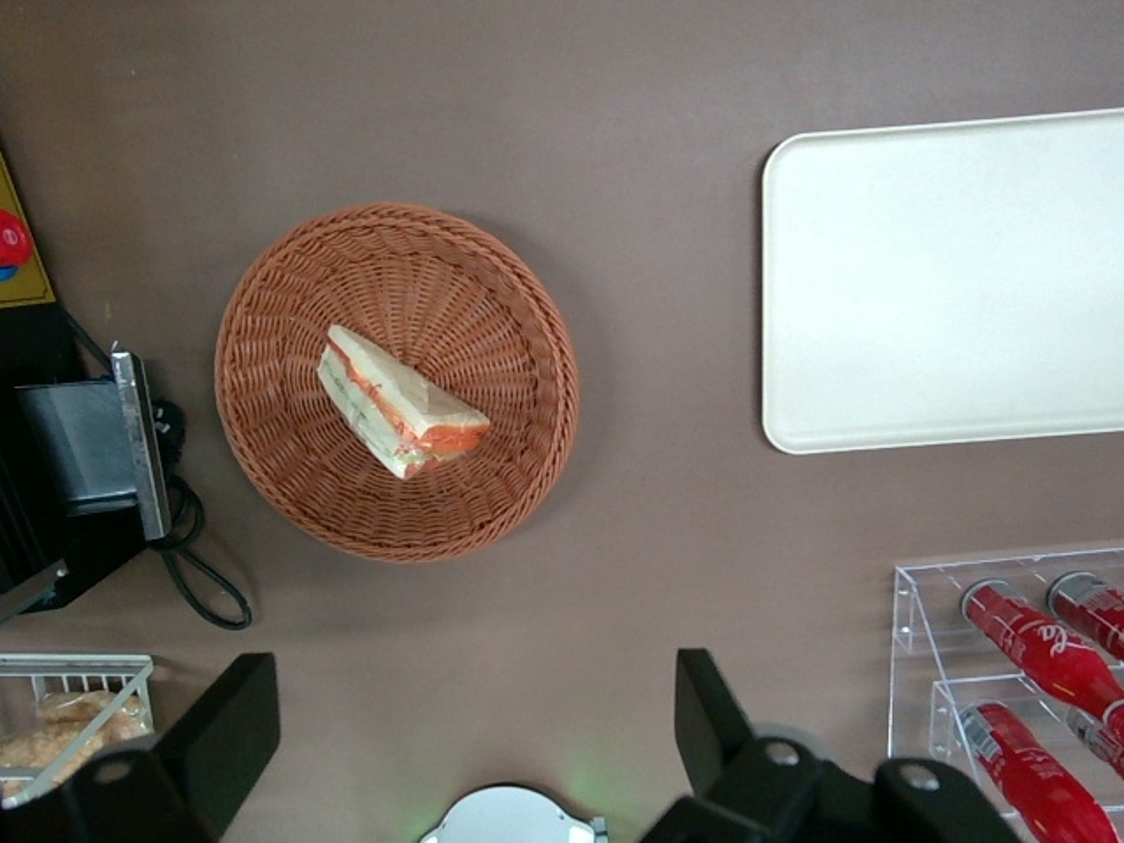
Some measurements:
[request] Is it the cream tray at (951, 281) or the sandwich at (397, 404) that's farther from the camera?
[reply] The cream tray.
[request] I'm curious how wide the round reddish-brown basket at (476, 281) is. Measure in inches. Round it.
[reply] Roughly 11 in.
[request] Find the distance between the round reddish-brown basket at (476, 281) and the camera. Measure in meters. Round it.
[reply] Roughly 0.56 m.
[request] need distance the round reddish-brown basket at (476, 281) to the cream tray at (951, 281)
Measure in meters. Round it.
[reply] Roughly 0.40 m.
